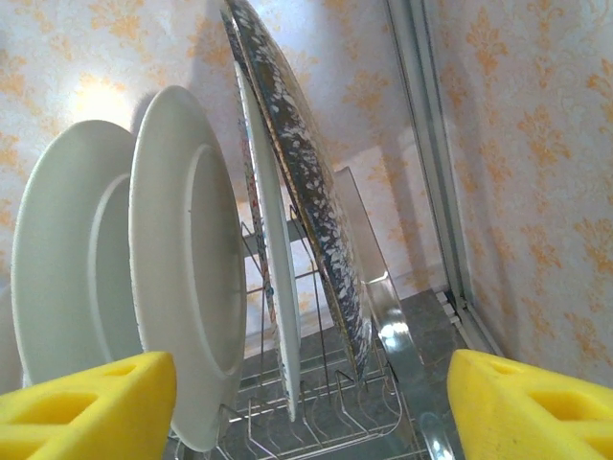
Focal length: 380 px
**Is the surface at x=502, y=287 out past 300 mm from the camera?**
yes

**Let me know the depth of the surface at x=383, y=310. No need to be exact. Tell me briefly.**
Approximately 237 mm.

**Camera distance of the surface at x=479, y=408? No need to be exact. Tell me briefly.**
Approximately 78 mm.

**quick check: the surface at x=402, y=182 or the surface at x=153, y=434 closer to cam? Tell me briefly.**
Looks like the surface at x=153, y=434.

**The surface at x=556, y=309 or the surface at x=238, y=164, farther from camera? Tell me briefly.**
Farther: the surface at x=238, y=164

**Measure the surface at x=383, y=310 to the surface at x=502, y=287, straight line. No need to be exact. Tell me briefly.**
Around 357 mm.

